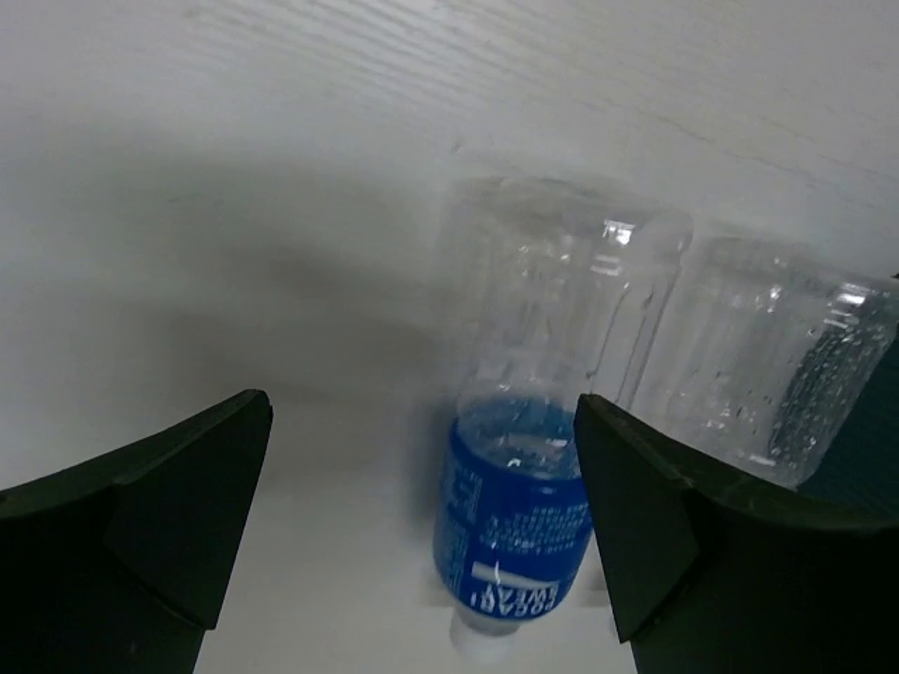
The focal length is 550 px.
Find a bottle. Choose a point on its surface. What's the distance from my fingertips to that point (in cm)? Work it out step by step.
Where the fingertips would meet: pixel (419, 404), depth ~ 14.9 cm
Bottle: pixel (569, 288), depth ~ 22.6 cm
Ahead = object depth - fingertip depth = 22.6 - 14.9 = 7.7 cm
Right of the fingertips ~ 5.9 cm
Down from the fingertips ~ -3.9 cm
Distance = sqrt(ahead**2 + right**2 + down**2) = sqrt(7.7**2 + 5.9**2 + (-3.9)**2) = 10.5 cm
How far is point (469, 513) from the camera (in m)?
0.205
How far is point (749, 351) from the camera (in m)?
0.260
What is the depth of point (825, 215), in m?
0.242
